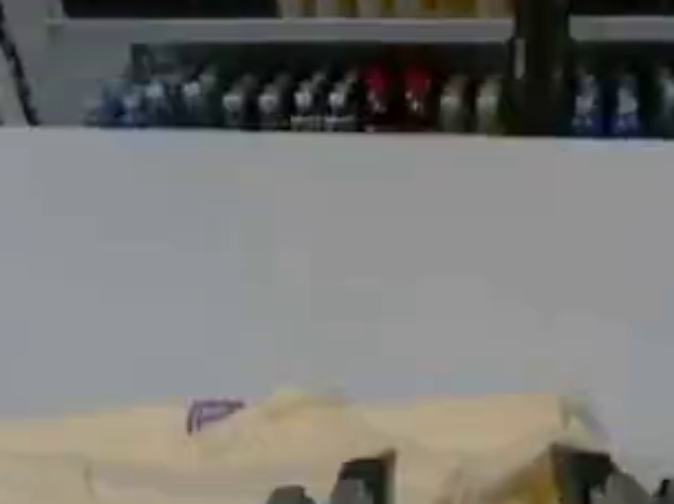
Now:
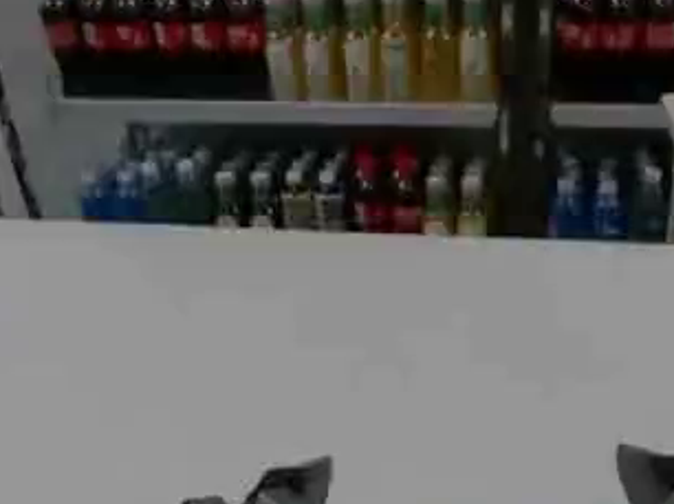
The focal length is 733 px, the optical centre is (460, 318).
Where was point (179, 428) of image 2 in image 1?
[198, 322]
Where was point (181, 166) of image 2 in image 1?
[188, 89]
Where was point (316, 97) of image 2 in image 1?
[324, 14]
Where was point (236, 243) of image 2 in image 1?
[249, 147]
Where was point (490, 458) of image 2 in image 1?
[523, 348]
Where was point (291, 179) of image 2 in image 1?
[301, 101]
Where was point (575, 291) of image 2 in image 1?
[606, 188]
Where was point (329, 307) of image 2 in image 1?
[348, 206]
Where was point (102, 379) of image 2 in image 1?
[116, 277]
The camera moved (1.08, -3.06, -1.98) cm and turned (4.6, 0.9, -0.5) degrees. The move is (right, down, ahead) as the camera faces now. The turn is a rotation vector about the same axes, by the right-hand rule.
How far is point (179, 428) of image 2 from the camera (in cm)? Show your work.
In image 1: (198, 322)
Lens distortion: small
With the camera's turn undone = (198, 322) rotated by (-4.6, -0.9, 0.5) degrees = (184, 379)
Parallax in y = 379 - 428 = -49 px
Pixels from centre = 379 - 318 = 61 px
Depth = (focal length * move down - pixels from centre * move ahead) / parallax = (733 * (-3.06) - 61 * (-1.98)) / (-49) = (-2242.98 - (-120.78)) / (-49) = -2122.2 / (-49) = 43.3 cm
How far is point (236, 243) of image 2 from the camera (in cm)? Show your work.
In image 1: (249, 147)
Lens distortion: small
With the camera's turn undone = (249, 147) rotated by (-4.6, -0.9, 0.5) degrees = (241, 206)
Parallax in y = 206 - 243 = -37 px
Pixels from centre = 206 - 318 = -112 px
Depth = (focal length * move down - pixels from centre * move ahead) / parallax = (733 * (-3.06) - (-112) * (-1.98)) / (-37) = (-2242.98 - 221.76) / (-37) = -2464.74 / (-37) = 66.6 cm
